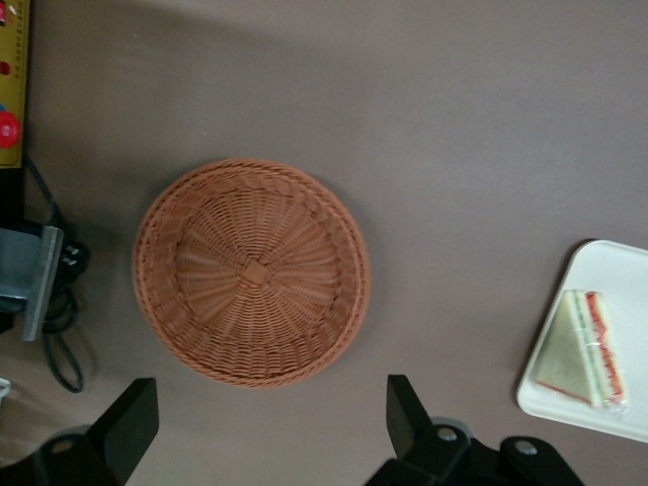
**Question:** Checking: how far is the round reddish-brown basket at (252, 271) from my camera right now?
a: 111.1 cm b: 162.7 cm c: 51.8 cm d: 75.8 cm
**Answer:** c

**Question:** Can you tell how far the tray at (617, 273) is from the camera?
a: 17.1 cm b: 51.9 cm c: 29.8 cm d: 90.5 cm
**Answer:** b

**Question:** Quick one: the surface at (63, 277) or the surface at (79, 395), which is farther out from the camera?
a: the surface at (79, 395) b: the surface at (63, 277)
**Answer:** a

**Question:** Distance of the surface at (558, 70) from the lens?
a: 27.6 cm b: 46.4 cm c: 16.5 cm
**Answer:** b

**Question:** What's the spatial distance between the round reddish-brown basket at (252, 271) and the surface at (79, 395)?
a: 115.0 cm b: 34.3 cm c: 210.5 cm d: 62.8 cm
**Answer:** b

